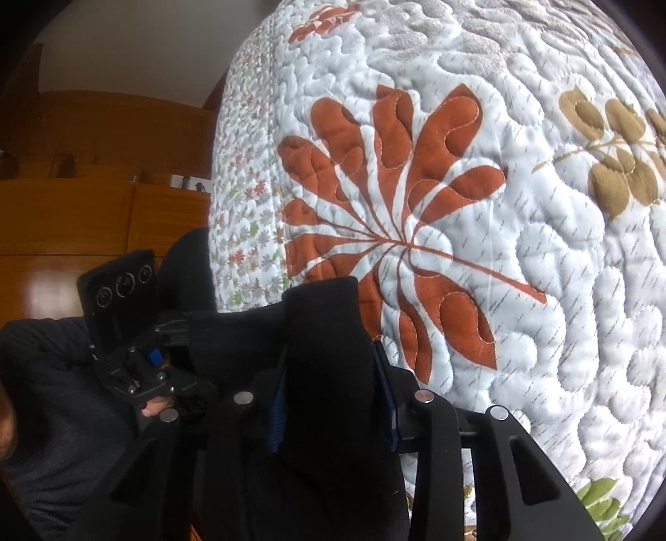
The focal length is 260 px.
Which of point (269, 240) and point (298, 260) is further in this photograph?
point (269, 240)

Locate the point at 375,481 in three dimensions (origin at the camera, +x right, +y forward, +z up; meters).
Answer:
(0.020, 0.091, -0.091)

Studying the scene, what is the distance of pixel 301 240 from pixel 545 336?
0.458 ft

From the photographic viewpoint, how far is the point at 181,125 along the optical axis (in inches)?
61.48

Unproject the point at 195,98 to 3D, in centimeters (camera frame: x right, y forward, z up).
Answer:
(-126.0, 162.9, 169.6)

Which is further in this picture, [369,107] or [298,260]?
[298,260]

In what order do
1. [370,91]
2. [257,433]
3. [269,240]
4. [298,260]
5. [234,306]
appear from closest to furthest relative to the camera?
[257,433], [370,91], [298,260], [269,240], [234,306]

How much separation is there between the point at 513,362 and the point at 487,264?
0.040 meters

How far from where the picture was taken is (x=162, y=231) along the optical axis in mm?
987

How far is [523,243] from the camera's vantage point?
7.3cm

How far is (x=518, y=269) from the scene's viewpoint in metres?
0.076

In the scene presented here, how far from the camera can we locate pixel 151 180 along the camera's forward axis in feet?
3.615

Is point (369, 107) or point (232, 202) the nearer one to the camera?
point (369, 107)

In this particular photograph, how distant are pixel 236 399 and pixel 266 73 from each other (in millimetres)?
305

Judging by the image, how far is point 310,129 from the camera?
0.147 meters

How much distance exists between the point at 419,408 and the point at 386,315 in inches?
2.01

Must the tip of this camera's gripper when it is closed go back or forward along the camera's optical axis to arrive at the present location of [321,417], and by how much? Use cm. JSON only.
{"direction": "back", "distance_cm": 3.1}

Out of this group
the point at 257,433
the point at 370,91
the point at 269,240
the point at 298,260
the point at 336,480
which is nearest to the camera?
the point at 257,433

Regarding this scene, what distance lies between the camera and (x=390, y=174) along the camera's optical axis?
110 millimetres

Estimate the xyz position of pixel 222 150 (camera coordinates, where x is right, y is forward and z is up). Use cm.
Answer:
(-13.3, 25.7, 16.1)

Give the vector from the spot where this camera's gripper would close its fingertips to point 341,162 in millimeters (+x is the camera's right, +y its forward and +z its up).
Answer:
(4, 2, 104)

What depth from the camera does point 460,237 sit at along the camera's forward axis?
8.9 centimetres

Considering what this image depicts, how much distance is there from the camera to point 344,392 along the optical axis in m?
0.098

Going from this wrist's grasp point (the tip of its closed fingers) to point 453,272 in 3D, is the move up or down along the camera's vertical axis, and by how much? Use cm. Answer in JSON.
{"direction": "up", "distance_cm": 4.1}

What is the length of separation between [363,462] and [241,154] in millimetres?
266

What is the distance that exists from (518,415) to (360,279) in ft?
0.321

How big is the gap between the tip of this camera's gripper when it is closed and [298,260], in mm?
64
